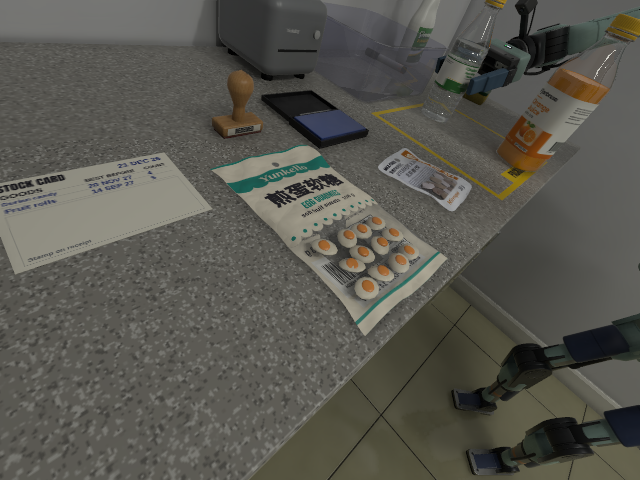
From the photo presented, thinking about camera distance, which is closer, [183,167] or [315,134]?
[183,167]

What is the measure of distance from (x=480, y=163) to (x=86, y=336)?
0.593 m

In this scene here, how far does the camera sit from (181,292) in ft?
0.751

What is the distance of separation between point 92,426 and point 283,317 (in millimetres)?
127

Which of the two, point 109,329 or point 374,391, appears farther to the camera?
point 374,391

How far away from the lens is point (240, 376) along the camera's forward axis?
0.199 meters

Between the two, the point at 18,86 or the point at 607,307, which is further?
the point at 607,307

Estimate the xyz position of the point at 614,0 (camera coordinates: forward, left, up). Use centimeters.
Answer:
(86.4, -85.3, 69.3)

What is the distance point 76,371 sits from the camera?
17.9cm

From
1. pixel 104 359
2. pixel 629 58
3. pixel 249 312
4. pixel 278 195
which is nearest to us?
pixel 104 359

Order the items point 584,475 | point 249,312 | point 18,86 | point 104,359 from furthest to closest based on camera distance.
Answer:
1. point 584,475
2. point 18,86
3. point 249,312
4. point 104,359

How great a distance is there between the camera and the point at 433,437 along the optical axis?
1.071 m

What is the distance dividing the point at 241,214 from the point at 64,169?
6.66 inches

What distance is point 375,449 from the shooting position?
3.277 feet

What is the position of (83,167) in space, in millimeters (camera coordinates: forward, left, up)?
(291, 231, 71)

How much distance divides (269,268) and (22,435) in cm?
17.3

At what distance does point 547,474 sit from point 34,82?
1727 millimetres

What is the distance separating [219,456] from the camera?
168 millimetres

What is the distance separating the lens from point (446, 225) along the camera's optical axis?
1.241ft

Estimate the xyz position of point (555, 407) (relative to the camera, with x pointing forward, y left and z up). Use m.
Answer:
(1.274, -1.005, -0.715)

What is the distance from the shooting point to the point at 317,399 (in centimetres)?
20.2

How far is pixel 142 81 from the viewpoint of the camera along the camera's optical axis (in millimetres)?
433

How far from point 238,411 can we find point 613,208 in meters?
1.377
